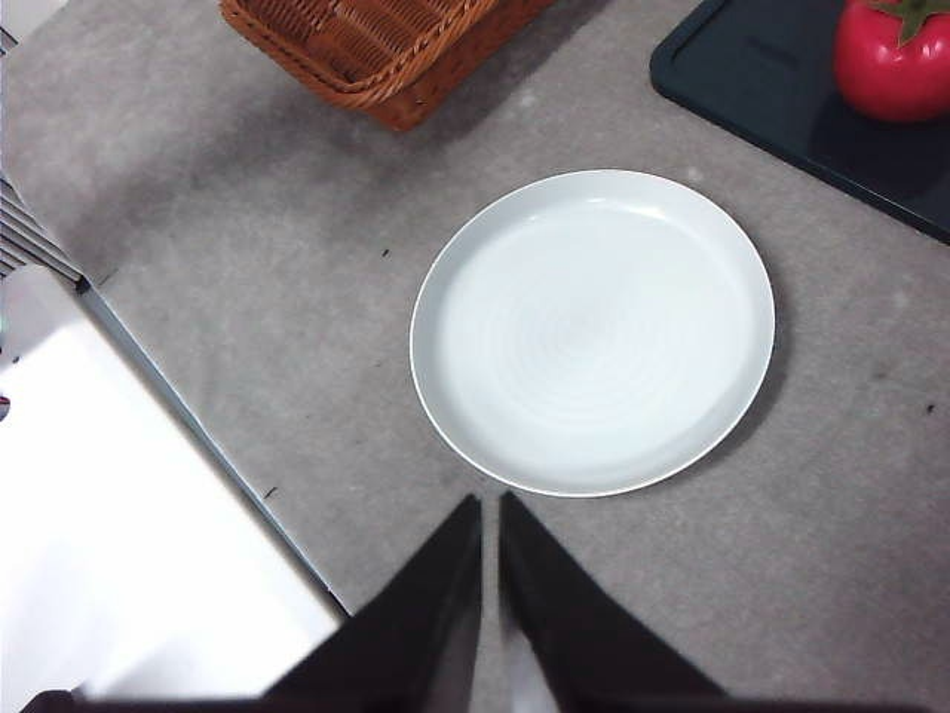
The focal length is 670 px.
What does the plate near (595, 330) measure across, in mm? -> approximately 185 millimeters
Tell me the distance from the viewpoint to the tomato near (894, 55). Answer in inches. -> approximately 12.5 inches
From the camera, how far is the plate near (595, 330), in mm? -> approximately 354 millimeters
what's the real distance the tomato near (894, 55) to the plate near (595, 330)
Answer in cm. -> approximately 19.0 centimeters
